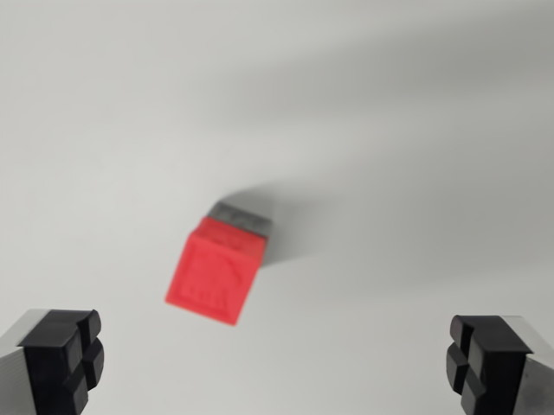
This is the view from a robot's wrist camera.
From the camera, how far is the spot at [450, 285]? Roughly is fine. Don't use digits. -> forty-two centimetres
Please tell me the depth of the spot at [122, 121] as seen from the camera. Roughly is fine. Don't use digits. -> thirty-nine centimetres
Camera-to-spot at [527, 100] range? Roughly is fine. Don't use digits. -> thirty-eight centimetres
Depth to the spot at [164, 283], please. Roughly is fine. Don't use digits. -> forty-two centimetres
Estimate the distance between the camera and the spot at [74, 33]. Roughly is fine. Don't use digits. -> thirty-eight centimetres
